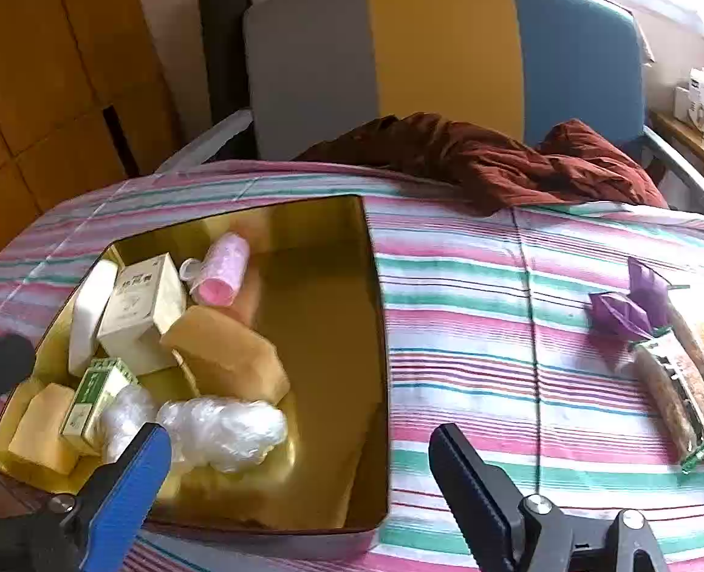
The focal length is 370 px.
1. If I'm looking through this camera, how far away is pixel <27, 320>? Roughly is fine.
It's roughly 14 inches from the lens.
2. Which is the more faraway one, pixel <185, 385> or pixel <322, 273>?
pixel <322, 273>
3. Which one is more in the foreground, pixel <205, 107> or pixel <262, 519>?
Pixel <262, 519> is in front.
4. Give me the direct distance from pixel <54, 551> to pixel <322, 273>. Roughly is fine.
Somewhere around 12 inches.
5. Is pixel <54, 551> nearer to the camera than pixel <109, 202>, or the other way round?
Looks like pixel <54, 551>.
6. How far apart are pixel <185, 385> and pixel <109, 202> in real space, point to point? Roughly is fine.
Roughly 21 inches.
